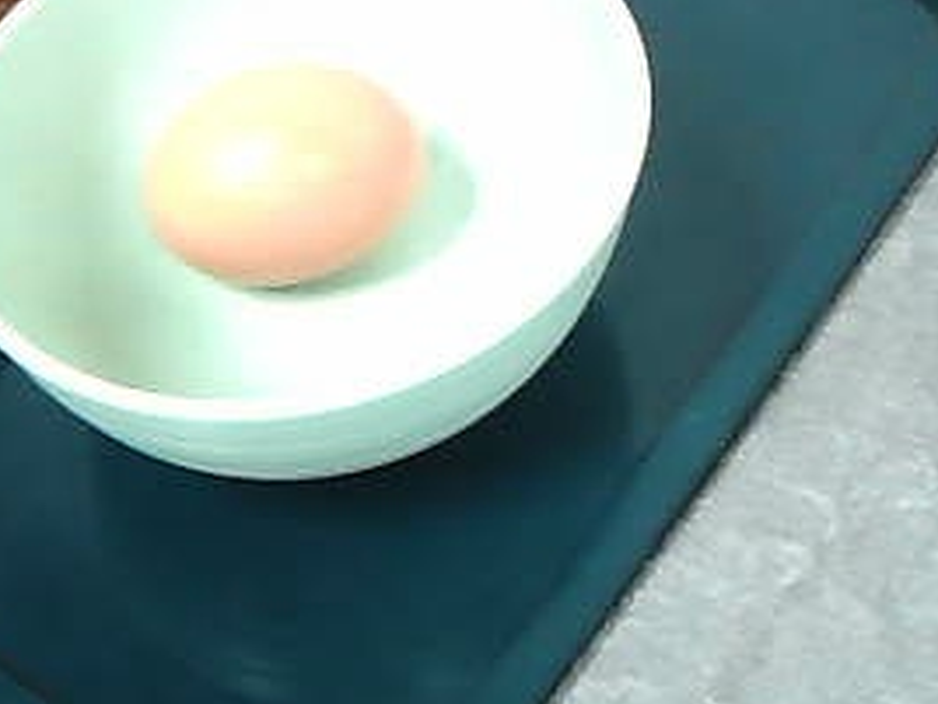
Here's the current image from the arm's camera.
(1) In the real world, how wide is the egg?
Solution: Roughly 52 mm
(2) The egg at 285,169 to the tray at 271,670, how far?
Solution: Roughly 99 mm
